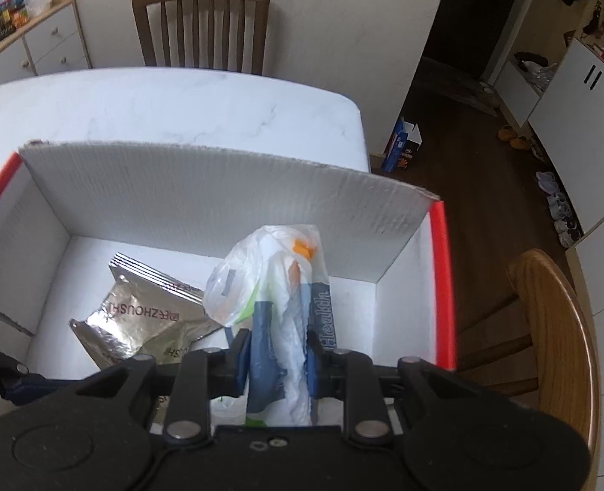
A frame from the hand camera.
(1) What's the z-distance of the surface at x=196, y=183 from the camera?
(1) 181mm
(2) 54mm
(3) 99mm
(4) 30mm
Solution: 1
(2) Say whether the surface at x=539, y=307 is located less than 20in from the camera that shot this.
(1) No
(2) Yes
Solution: 2
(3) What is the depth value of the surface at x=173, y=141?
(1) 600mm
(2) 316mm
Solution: 2
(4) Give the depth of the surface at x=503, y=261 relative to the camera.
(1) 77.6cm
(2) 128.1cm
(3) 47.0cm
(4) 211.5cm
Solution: 2
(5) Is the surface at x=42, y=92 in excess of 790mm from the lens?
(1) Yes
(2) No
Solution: 2
